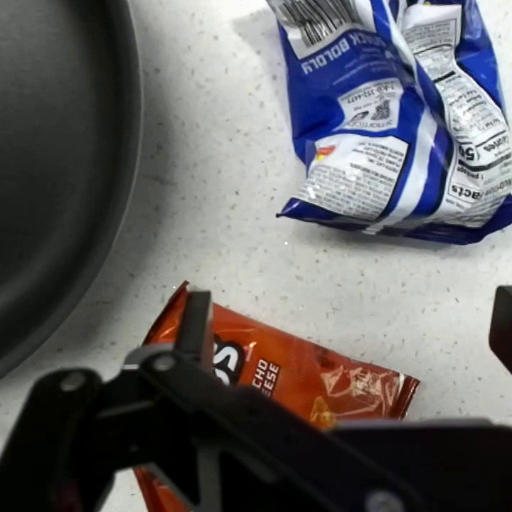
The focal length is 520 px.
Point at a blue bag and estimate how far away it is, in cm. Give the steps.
Pixel: (400, 128)
Endpoints: (291, 126), (506, 114)
Apparent size = sqrt((506 - 291)^2 + (126 - 114)^2) = 215 px
True size: about 10.0 cm
Distance from the camera = focal length * true size / apparent size = 520 * 10.0 / 215 = 24.2 cm
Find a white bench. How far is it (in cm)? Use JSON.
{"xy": [214, 178], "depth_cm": 27.0}
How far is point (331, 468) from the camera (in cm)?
7.5
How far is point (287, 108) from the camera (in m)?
0.267
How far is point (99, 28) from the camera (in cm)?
23.6
